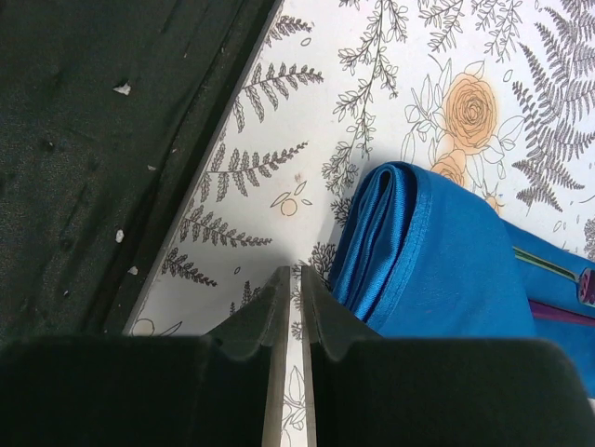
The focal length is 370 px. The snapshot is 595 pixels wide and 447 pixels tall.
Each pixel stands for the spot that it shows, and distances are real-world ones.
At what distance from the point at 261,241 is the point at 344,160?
0.170ft

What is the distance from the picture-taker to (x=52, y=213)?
118 mm

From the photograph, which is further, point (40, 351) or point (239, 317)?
point (239, 317)

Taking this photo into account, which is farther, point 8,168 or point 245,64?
point 245,64

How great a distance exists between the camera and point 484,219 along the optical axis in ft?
0.566

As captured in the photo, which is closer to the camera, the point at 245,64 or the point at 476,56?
the point at 245,64

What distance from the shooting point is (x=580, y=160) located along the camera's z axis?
0.241m

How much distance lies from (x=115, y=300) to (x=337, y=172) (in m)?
0.102

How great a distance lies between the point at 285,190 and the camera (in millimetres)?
152

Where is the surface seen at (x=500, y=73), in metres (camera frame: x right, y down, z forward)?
(0.112, -0.085, 0.199)

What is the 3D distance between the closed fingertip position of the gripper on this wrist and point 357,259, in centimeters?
2.7

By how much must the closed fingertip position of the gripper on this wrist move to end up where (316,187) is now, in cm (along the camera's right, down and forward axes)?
(0.9, -3.6, 0.9)

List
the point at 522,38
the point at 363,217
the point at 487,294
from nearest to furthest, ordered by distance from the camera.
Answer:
the point at 363,217 < the point at 487,294 < the point at 522,38

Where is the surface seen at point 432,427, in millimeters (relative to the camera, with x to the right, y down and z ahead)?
(11, 16, 29)

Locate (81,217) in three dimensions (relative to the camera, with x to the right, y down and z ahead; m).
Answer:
(-0.072, -0.003, 0.121)

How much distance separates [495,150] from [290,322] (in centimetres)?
15.0

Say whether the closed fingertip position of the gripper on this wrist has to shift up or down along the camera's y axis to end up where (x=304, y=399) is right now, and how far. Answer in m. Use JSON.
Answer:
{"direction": "down", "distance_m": 0.059}

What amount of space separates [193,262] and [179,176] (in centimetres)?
3.2

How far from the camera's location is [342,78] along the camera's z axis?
0.517ft

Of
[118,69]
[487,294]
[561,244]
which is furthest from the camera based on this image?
[561,244]

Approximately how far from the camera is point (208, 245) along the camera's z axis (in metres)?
0.141

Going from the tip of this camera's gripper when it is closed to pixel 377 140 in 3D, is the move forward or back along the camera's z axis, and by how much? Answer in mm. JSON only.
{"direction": "forward", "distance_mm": 20}

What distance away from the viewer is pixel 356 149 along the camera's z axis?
16.5 centimetres

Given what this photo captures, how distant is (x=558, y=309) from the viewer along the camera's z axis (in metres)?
0.225

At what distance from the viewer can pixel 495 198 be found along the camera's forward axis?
8.20 inches

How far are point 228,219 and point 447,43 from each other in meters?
0.140

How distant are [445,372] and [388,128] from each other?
154 millimetres
